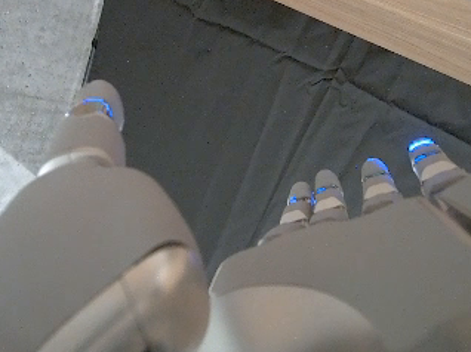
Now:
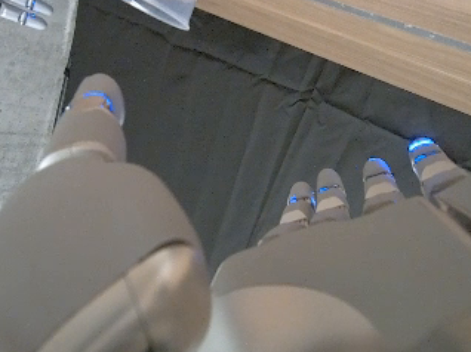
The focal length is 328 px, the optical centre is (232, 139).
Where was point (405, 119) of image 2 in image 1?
[433, 103]
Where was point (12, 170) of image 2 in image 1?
[37, 135]
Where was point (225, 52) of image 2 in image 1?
[250, 27]
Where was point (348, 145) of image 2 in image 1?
[370, 129]
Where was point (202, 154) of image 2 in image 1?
[220, 130]
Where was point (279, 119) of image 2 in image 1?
[300, 98]
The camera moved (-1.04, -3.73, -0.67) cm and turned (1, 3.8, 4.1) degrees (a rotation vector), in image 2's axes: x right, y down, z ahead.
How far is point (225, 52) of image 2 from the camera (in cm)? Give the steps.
In image 1: (250, 27)
Lens distortion: small, but non-square pixels can throw off triangulation
Depth: about 76.5 cm
